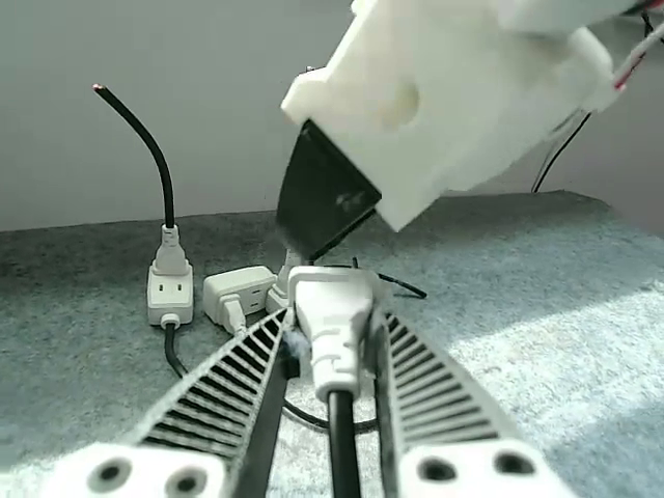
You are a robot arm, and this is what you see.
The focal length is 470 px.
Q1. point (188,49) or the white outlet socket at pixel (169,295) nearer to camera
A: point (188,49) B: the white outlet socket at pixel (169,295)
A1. B

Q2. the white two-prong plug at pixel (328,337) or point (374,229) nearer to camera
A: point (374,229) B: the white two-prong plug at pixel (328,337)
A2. B

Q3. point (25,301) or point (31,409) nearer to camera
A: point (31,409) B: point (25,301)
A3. A

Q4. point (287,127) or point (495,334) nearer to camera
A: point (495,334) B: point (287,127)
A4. A

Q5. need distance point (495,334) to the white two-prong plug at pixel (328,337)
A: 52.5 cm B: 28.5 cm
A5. B

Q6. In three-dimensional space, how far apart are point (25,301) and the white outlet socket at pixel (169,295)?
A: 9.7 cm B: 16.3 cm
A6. A

